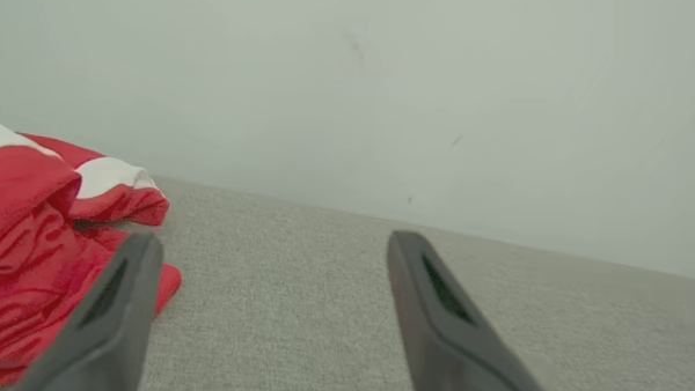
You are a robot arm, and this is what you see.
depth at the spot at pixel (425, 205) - 76.7 cm
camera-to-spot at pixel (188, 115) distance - 64.5 cm
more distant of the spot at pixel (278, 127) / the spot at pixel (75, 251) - The spot at pixel (278, 127)
